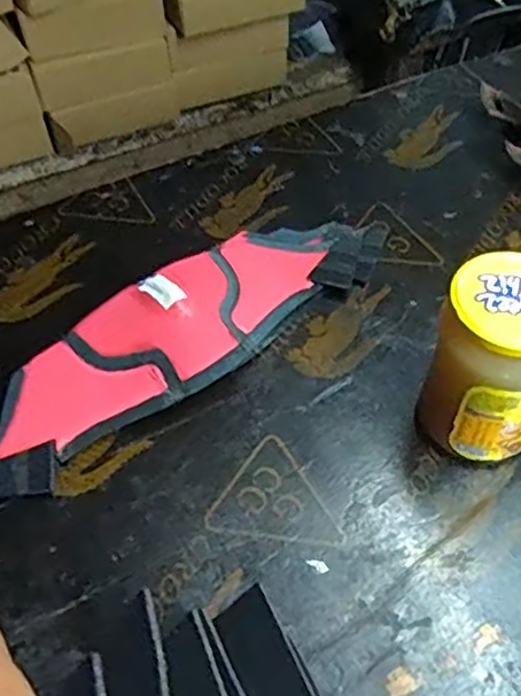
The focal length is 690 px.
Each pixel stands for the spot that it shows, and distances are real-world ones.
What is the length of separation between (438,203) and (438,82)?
17.7cm

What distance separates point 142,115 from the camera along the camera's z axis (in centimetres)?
111.6

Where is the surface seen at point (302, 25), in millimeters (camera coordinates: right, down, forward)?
(72, -554, 1160)

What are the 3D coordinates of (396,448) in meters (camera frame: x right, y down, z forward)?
(0.094, 0.069, 0.480)

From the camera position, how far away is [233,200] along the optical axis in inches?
24.92

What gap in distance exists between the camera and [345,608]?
419mm

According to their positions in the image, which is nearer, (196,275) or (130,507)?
(130,507)

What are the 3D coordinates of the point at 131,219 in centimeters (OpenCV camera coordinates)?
(-11.7, -11.6, 62.3)

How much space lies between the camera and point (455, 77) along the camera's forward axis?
2.355 ft

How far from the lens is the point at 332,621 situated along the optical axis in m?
0.41

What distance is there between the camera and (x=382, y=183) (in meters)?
0.65

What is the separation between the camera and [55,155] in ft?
3.59

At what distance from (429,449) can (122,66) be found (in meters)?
0.81

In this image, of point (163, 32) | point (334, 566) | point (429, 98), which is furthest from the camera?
point (163, 32)

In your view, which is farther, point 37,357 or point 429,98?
point 429,98

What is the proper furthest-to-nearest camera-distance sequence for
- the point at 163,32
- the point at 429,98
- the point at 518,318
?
the point at 163,32, the point at 429,98, the point at 518,318

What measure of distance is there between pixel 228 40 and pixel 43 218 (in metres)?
0.60

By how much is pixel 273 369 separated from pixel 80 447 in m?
0.15

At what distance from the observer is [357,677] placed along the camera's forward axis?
395 millimetres

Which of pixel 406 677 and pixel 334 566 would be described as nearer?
pixel 406 677

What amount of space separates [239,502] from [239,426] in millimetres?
57

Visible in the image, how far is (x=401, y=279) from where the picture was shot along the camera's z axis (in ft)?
1.88

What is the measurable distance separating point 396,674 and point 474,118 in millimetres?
524
